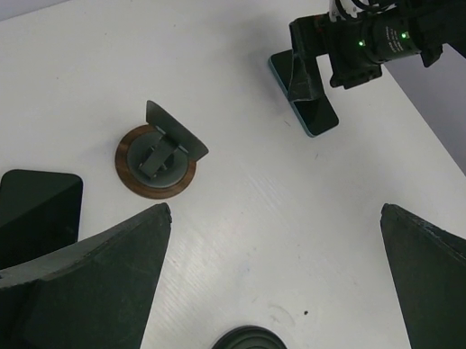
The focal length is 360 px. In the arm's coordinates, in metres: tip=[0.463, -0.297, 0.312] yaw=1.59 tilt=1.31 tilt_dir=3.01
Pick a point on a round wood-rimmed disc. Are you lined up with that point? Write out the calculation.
Round wood-rimmed disc: pixel (137, 187)
Where the gripper would land if lowered straight down: (143, 272)
Error right in the image ≈ -0.021 m
Error up in the image ≈ 0.092 m
Image right, in the arm's axes = (cos(yaw), sin(yaw)) = (cos(1.59), sin(1.59)) = (-0.019, 1.000)
Image up, in the arm's axes = (-sin(yaw), cos(yaw)) = (-1.000, -0.019)
Move = error right × image right + error up × image up = -0.021 × (-0.019, 1.000) + 0.092 × (-1.000, -0.019) = (-0.092, -0.023) m
Goal = tip + move = (0.463, -0.297) + (-0.092, -0.023) = (0.371, -0.320) m
Length of the move = √((-0.092)² + (-0.023)²) = 0.095 m
Lined up (within 0.02 m)? 0.095 ≥ 0.02, so no
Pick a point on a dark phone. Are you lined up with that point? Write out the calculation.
Dark phone: pixel (37, 212)
Where the gripper would land if lowered straight down: (143, 272)
Error right in the image ≈ -0.110 m
Error up in the image ≈ 0.050 m
Image right, in the arm's axes = (cos(yaw), sin(yaw)) = (cos(1.59), sin(1.59)) = (-0.019, 1.000)
Image up, in the arm's axes = (-sin(yaw), cos(yaw)) = (-1.000, -0.019)
Move = error right × image right + error up × image up = -0.110 × (-0.019, 1.000) + 0.050 × (-1.000, -0.019) = (-0.048, -0.111) m
Goal = tip + move = (0.463, -0.297) + (-0.048, -0.111) = (0.415, -0.408) m
Length of the move = √((-0.048)² + (-0.111)²) = 0.121 m
Lined up (within 0.02 m)? 0.121 ≥ 0.02, so no
